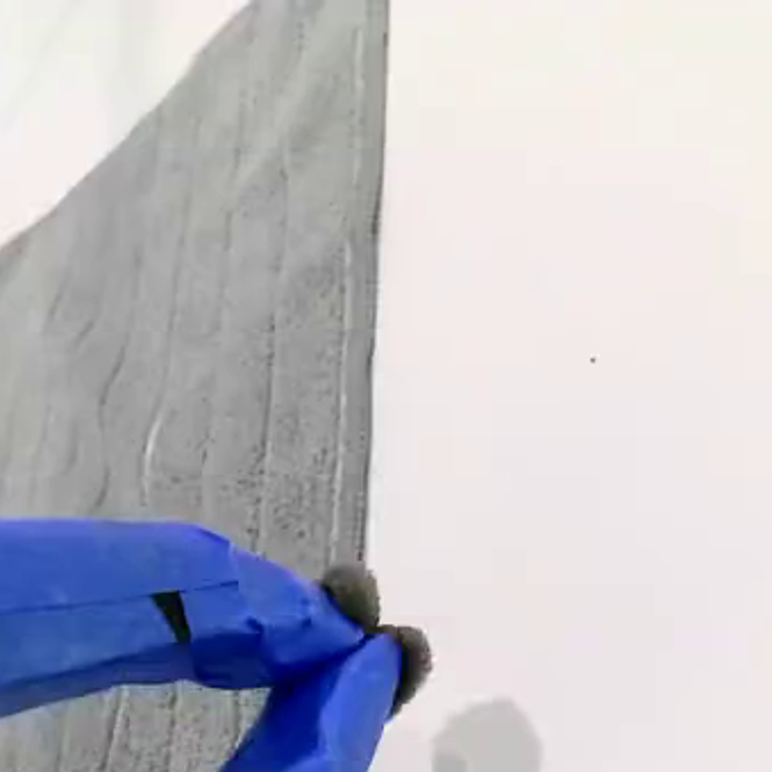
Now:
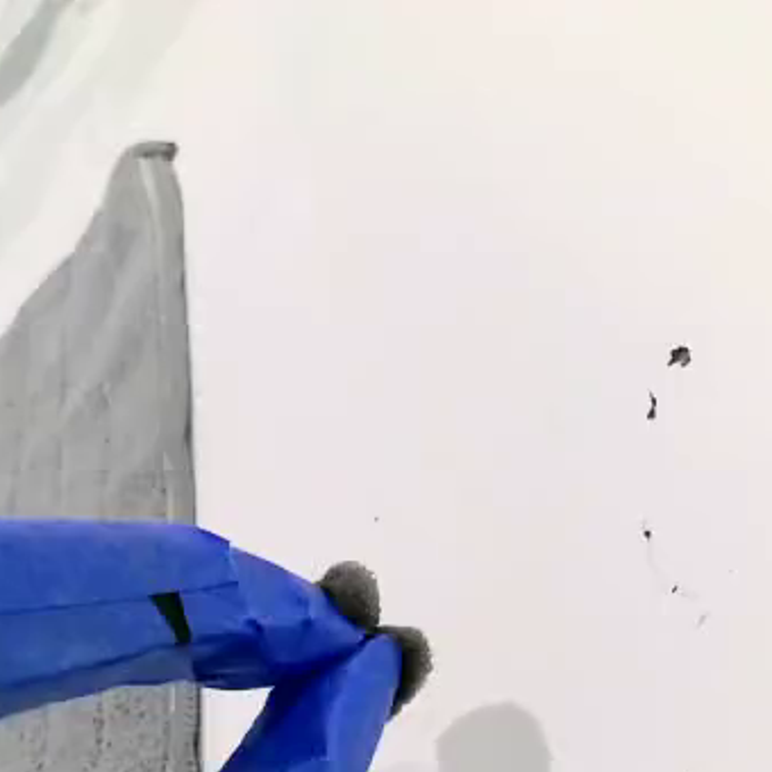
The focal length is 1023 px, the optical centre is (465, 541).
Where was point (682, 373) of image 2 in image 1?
out of view
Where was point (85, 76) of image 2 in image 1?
out of view
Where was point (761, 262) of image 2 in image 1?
out of view
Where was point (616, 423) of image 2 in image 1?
out of view
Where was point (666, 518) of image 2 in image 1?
out of view
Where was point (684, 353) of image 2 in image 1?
out of view
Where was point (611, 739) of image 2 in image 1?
out of view
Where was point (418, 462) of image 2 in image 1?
[663, 295]
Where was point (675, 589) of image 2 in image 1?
out of view
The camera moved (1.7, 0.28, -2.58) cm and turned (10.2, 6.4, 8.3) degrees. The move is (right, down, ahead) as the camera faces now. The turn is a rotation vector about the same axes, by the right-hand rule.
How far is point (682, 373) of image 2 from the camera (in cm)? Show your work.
Same point in image 1: out of view, so can't triangulate
Depth ≈ 15.2 cm
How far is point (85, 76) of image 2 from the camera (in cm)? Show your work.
Same point in image 1: out of view, so can't triangulate
Depth ≈ 39.4 cm
